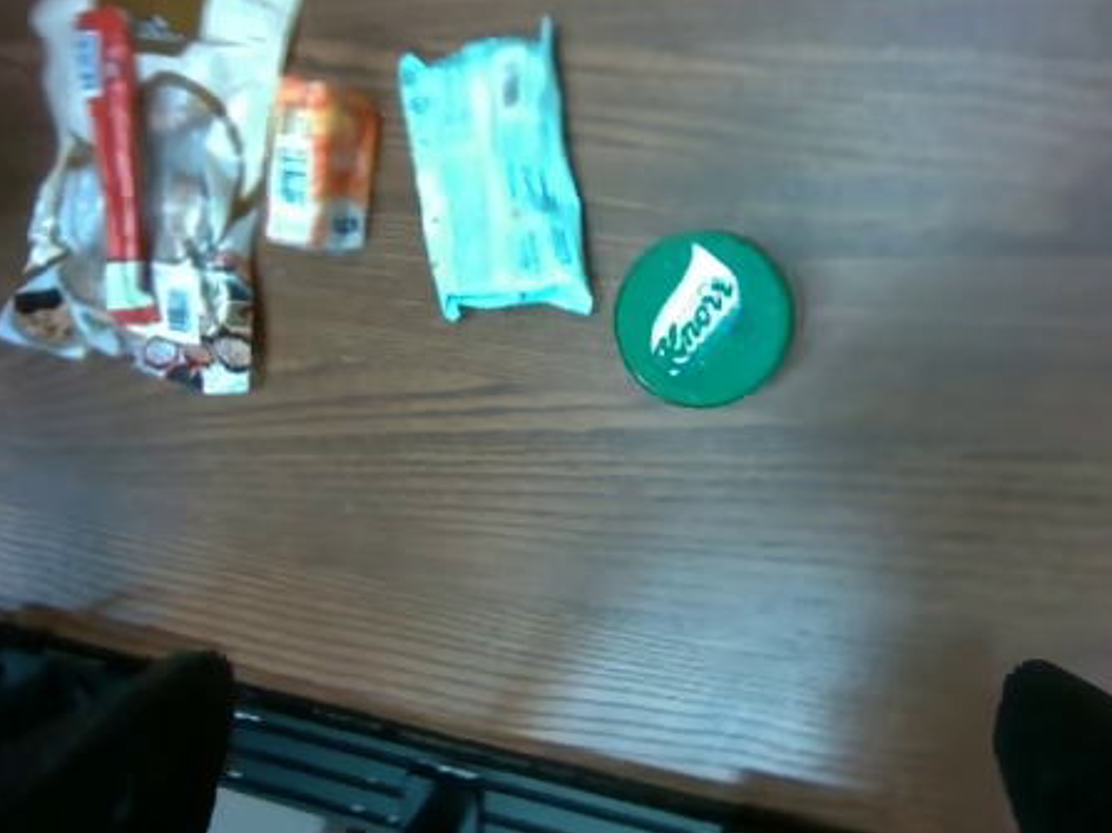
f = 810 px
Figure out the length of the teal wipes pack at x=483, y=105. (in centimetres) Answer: Estimated 12.2 cm.
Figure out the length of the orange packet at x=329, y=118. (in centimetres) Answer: Estimated 7.4 cm.
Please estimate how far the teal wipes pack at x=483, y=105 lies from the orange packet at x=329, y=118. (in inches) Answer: About 2.7 in, straight-line.
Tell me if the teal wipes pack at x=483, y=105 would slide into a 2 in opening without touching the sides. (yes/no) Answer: no
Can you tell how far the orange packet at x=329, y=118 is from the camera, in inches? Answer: 14.2 in or so.
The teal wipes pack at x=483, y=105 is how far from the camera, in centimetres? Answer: Estimated at 36.5 cm.
